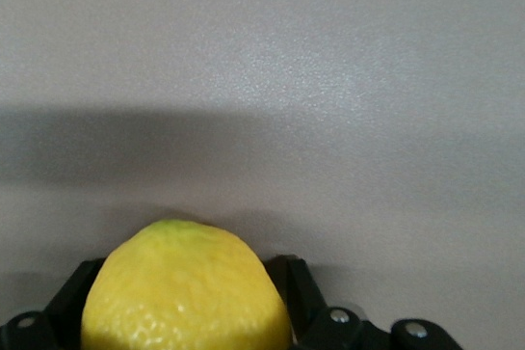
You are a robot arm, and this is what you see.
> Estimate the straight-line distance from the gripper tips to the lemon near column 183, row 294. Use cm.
5.9
